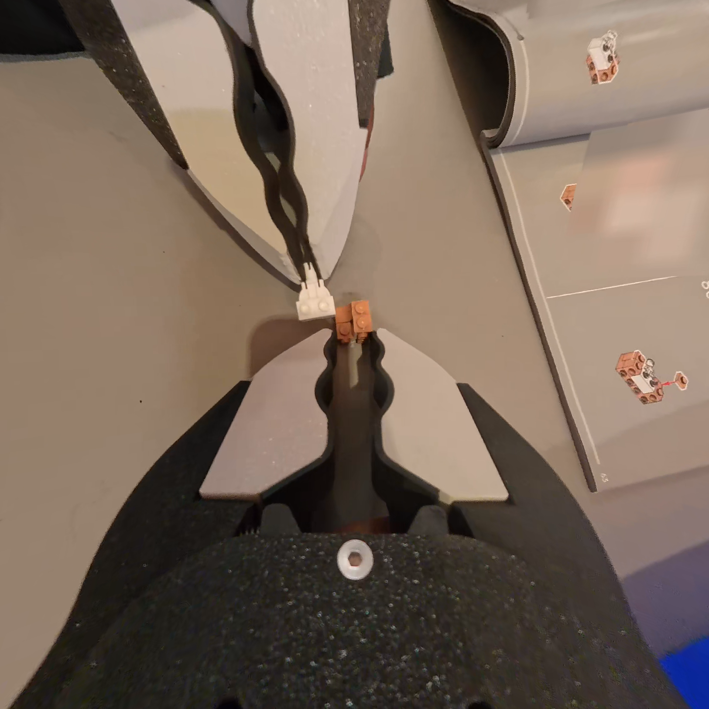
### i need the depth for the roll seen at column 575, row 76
14.0 cm

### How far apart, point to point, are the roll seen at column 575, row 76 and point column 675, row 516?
21.1 cm

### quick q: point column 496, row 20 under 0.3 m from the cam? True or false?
True

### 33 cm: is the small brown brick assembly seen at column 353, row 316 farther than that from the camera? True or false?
False

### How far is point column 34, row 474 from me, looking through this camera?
13.0 cm

